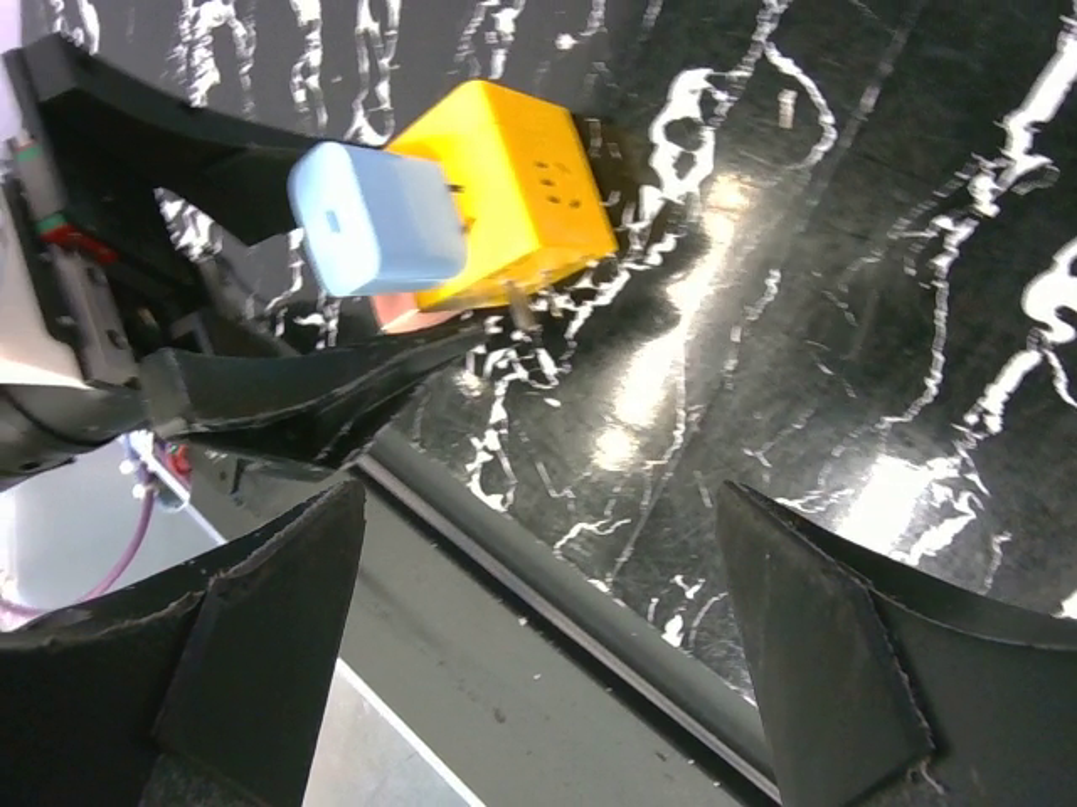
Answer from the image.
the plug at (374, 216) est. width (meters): 0.05
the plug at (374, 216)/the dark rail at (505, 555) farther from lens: dark rail
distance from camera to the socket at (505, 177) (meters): 0.21
